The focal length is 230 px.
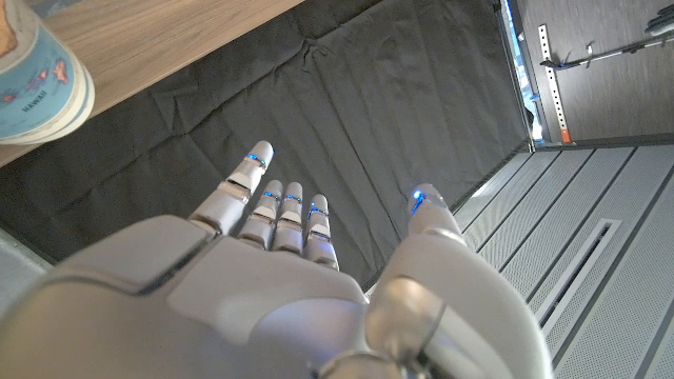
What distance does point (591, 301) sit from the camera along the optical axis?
3.637ft

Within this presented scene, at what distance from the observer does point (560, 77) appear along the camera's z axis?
1769mm

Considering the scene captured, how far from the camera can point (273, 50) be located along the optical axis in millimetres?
614

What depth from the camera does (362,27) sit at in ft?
2.356

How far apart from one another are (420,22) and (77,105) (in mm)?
923

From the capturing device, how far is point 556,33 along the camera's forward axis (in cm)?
163.3

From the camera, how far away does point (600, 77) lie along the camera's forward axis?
1.595 meters

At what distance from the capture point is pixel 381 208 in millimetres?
868

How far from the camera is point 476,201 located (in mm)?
2016

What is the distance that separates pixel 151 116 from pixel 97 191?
19.0 cm

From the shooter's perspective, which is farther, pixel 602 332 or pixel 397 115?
pixel 602 332

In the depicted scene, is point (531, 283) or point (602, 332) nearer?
point (602, 332)

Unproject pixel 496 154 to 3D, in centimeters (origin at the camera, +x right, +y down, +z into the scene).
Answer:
(72.6, -16.8, 103.4)

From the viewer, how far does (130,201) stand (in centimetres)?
54.2

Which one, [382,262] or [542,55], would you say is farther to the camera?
[542,55]

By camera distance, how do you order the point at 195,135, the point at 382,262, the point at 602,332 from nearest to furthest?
the point at 195,135 < the point at 382,262 < the point at 602,332

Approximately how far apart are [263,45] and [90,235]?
577mm

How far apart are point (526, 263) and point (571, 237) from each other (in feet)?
0.974

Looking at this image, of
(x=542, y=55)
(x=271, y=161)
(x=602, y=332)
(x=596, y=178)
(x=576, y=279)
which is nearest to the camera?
(x=271, y=161)

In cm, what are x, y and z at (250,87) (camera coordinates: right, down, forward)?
(-21.6, -26.0, 61.0)

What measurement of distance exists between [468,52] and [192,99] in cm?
96.8

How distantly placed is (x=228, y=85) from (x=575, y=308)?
1.703 m

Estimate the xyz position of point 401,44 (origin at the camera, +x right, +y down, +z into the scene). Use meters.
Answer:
(0.233, -0.468, 0.785)
